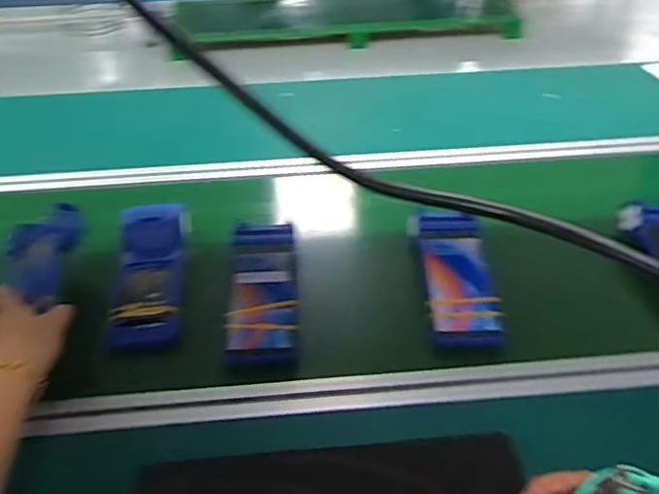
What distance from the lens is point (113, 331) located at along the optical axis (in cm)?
68.0

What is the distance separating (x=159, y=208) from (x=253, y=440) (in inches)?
13.56

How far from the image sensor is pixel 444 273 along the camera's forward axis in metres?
0.730

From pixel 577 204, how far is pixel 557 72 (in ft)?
1.184

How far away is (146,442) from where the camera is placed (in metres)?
0.620

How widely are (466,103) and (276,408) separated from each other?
3.076 ft

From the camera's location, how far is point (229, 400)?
64.4cm

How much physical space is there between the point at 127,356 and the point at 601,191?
1.243m

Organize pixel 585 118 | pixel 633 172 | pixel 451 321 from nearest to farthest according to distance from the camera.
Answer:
pixel 451 321 < pixel 585 118 < pixel 633 172

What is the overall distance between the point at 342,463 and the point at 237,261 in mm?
262

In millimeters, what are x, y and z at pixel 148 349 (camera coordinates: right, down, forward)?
(-200, 113, 683)

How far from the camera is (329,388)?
655 millimetres

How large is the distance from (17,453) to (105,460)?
81mm

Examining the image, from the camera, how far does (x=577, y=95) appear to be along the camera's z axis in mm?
1297

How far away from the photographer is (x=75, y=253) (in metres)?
0.764

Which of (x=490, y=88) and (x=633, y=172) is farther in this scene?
(x=633, y=172)

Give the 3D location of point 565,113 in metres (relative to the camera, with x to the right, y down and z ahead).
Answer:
(0.503, -0.286, 1.322)

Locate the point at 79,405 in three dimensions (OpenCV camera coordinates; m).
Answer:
(-0.262, 0.166, 0.647)

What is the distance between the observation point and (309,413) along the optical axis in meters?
0.630

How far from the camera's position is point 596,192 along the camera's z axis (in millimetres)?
1514

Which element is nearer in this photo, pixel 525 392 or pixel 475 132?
pixel 525 392

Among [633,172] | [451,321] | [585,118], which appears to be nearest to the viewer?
[451,321]

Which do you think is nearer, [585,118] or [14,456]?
[14,456]
